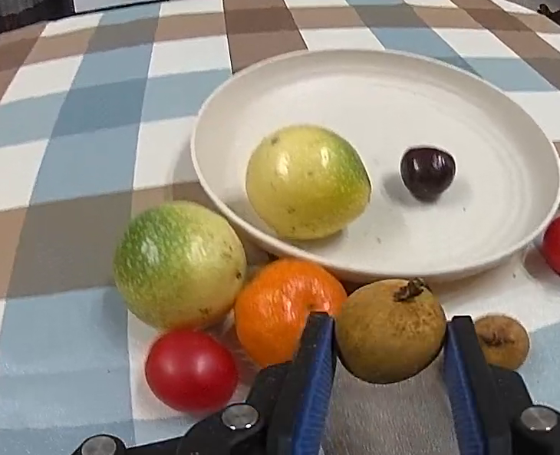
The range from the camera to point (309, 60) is 0.30 meters.
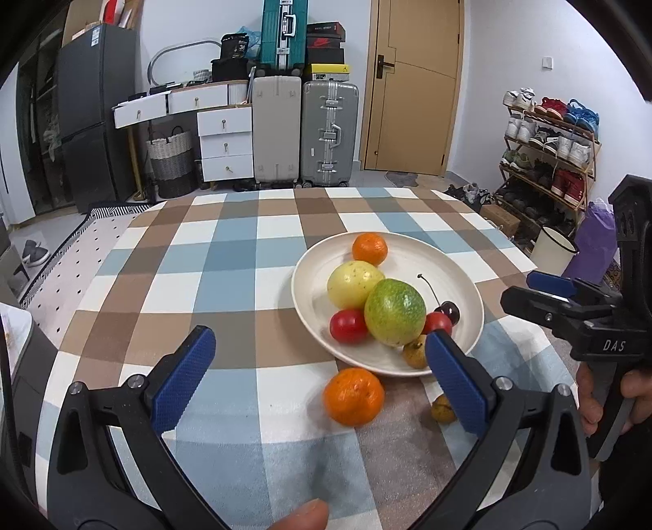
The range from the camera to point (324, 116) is 1.37 meters.
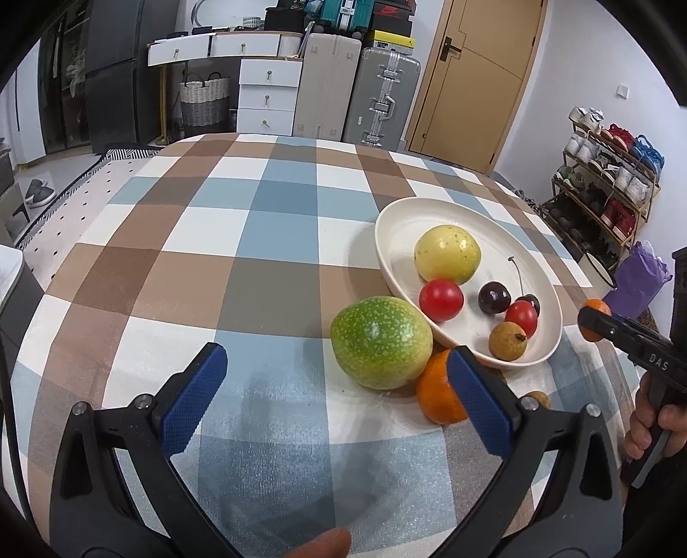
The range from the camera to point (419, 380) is 0.13 meters.
